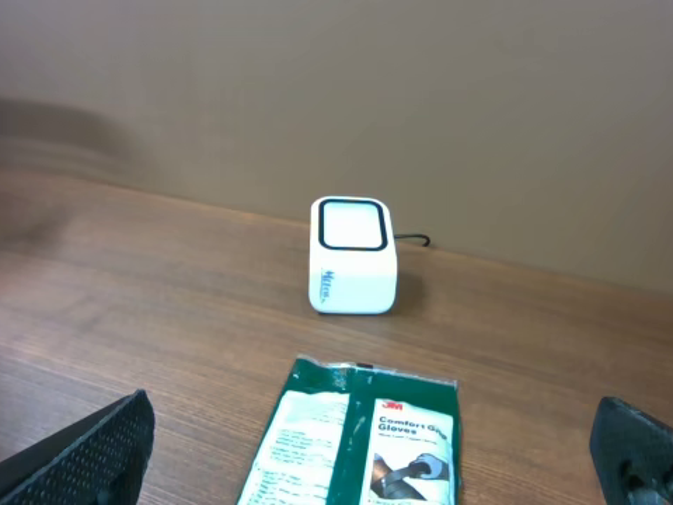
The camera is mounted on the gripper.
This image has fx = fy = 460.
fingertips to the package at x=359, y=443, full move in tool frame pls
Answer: Left 1.0 cm, down 17.4 cm and forward 15.3 cm
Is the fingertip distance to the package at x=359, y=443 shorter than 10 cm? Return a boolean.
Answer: False
